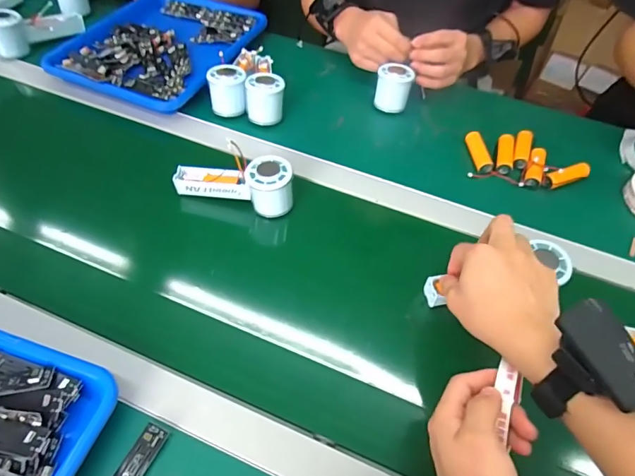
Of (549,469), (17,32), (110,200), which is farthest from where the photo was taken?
(110,200)

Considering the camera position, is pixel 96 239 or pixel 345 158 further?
pixel 96 239

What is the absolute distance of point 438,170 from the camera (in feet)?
2.09

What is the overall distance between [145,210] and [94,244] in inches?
6.97

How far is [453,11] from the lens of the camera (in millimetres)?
778

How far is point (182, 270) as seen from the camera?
1.49 meters

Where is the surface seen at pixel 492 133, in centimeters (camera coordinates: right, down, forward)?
(27.2, -16.3, 66.6)

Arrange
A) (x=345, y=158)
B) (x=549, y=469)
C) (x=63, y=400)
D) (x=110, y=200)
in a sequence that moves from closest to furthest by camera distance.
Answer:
(x=63, y=400), (x=549, y=469), (x=345, y=158), (x=110, y=200)

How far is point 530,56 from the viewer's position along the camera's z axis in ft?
5.20

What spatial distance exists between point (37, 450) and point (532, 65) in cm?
175.6

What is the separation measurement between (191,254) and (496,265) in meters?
1.27

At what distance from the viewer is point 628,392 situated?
0.868 feet

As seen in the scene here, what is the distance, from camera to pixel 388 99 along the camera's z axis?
685 mm

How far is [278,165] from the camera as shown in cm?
52.6

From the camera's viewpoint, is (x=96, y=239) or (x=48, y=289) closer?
(x=48, y=289)

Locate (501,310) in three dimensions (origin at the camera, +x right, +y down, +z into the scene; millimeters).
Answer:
(154, 60, 359)

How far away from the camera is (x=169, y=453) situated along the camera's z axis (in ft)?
1.23

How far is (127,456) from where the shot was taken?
368 millimetres

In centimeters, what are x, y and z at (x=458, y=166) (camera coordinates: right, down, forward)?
(21.0, -10.7, 63.8)

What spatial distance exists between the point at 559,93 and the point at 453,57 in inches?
31.71

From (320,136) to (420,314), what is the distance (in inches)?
12.30

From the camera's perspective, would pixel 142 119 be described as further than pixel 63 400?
Yes

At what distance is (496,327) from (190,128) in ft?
1.58
